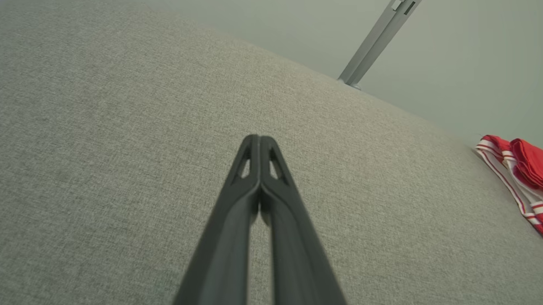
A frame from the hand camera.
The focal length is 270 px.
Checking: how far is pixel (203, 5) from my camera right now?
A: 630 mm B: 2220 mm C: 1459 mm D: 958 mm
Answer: A
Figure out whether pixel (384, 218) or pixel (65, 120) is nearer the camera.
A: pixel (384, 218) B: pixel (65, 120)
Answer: B
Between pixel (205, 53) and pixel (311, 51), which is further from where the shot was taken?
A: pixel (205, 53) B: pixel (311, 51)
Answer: B
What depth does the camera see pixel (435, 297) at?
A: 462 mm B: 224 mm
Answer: B
